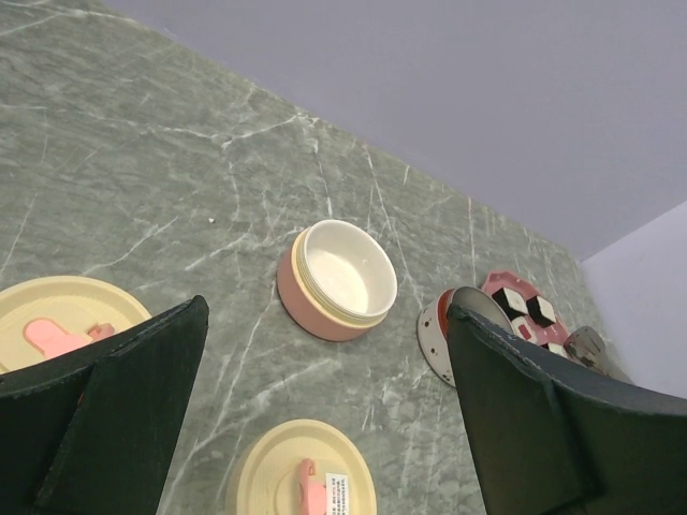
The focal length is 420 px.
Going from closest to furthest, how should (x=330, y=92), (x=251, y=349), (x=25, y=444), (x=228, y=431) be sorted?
(x=25, y=444) < (x=228, y=431) < (x=251, y=349) < (x=330, y=92)

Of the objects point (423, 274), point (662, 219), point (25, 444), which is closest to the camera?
point (25, 444)

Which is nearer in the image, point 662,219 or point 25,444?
point 25,444

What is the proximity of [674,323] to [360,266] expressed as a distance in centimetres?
68.1

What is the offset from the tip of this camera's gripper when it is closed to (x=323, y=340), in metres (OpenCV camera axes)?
(-0.012, 0.061, 0.262)

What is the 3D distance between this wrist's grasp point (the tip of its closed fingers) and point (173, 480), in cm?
21.1

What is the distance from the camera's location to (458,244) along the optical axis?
0.666m

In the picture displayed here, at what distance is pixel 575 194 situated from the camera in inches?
31.51

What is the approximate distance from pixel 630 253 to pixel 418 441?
738 mm

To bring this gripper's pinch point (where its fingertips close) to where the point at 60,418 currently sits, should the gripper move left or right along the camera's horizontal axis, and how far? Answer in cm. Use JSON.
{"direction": "left", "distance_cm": 4.4}

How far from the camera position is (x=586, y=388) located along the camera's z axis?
2.91 inches

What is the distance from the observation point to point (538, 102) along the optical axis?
25.46 inches

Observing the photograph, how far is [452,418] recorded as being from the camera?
451mm

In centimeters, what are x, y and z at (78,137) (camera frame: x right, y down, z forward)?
(-24.1, -11.2, 38.0)

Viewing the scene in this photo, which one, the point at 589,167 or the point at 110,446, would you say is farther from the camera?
the point at 589,167

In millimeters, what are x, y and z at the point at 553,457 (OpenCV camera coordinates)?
(37, 35, 74)

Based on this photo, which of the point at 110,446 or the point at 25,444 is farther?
the point at 110,446

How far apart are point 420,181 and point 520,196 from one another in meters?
0.227

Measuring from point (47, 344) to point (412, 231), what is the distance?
461 mm

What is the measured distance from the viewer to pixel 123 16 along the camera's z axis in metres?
0.509

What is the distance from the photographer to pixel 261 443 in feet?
0.999

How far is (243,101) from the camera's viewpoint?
1.810 feet

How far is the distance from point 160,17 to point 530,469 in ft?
2.036

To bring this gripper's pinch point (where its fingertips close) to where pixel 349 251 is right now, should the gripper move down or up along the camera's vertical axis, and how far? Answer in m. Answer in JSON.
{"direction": "up", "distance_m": 0.027}

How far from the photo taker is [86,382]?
0.267 ft

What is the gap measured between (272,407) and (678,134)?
0.793 m

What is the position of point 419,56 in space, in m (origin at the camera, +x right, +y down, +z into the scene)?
(0.108, -0.285, 0.583)
